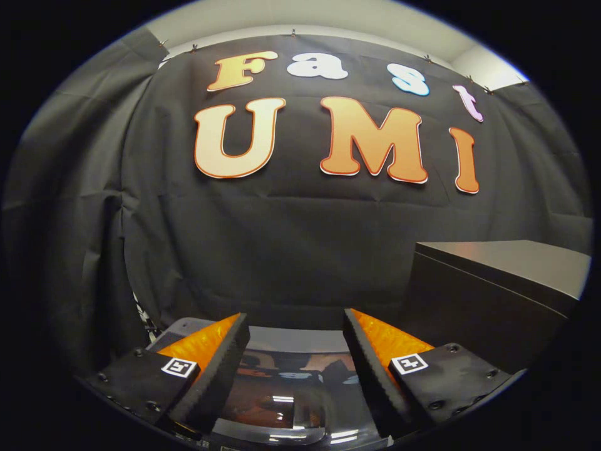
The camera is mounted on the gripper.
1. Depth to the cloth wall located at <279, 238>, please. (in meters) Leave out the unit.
0.623
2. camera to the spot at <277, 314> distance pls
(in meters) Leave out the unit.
0.651
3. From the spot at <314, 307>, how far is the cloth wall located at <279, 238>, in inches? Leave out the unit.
11.6
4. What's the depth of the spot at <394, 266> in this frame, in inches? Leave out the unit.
24.2
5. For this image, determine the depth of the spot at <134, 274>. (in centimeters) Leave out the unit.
56.9
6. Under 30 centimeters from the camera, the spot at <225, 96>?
nope
